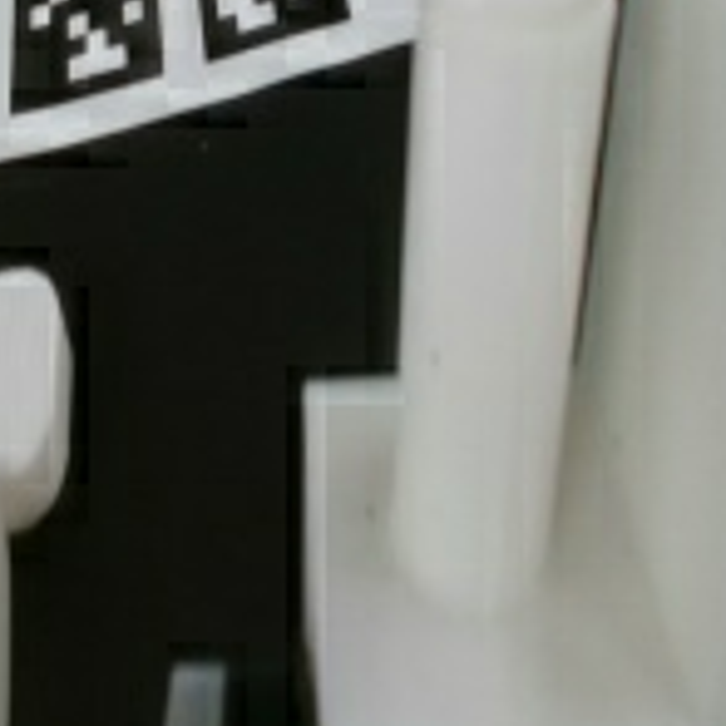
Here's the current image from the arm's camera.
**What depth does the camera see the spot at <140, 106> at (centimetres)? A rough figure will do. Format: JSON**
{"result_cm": 23}

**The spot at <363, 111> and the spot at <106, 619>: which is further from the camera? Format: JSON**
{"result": "spot at <363, 111>"}

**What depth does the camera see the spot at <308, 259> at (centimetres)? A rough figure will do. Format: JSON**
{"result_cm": 21}

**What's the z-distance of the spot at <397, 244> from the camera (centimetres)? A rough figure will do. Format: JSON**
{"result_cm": 21}

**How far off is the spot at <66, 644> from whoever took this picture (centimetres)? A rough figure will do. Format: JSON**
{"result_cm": 17}

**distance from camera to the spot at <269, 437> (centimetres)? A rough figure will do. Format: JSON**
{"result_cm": 19}

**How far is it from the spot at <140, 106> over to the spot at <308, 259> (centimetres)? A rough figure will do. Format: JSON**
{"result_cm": 6}

